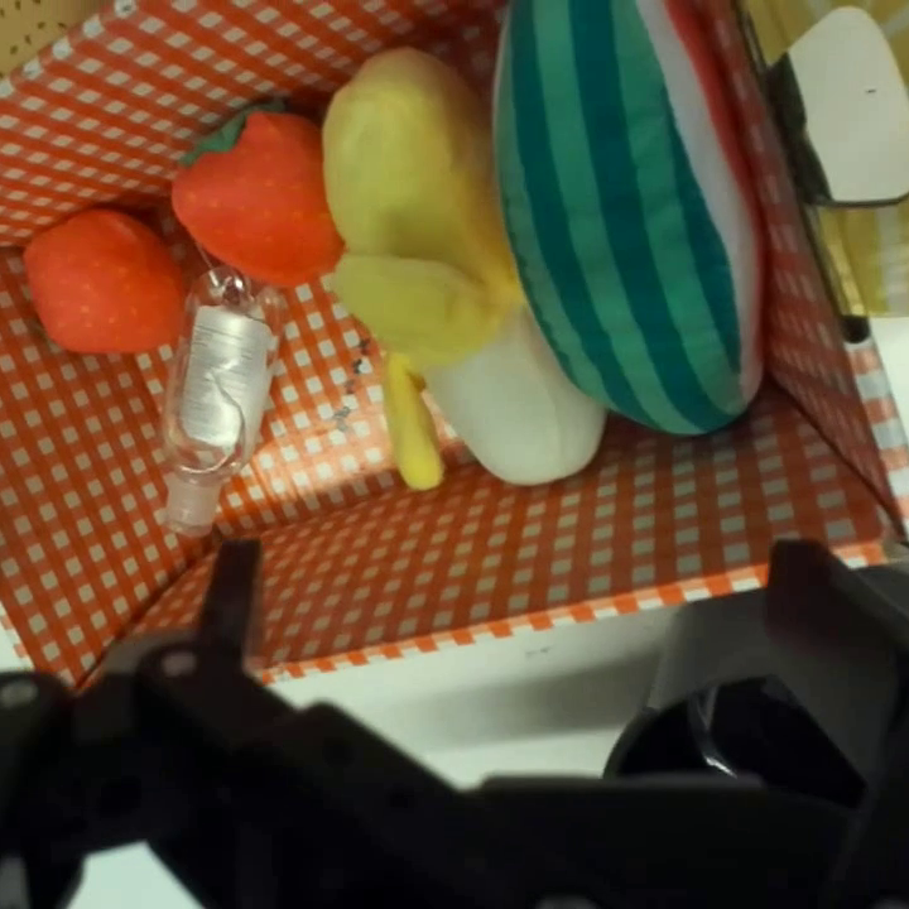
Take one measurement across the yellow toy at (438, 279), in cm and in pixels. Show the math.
Actual size ≈ 12.0 cm
Endpoints: (357, 73), (518, 482)
Size in pixels = sqrt((518 - 357)^2 + (482 - 73)^2) = 440 px
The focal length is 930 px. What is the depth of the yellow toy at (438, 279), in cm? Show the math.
Depth = focal length * actual size / size in pixels = 930 * 12.0 / 440 = 25.4 cm
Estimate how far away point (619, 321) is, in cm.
21.2
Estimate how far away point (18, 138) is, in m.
0.263
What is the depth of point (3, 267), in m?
0.331
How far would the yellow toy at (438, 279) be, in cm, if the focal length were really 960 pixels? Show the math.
Depth = focal length * actual size / size in pixels = 960 * 12.0 / 440 = 26.2 cm
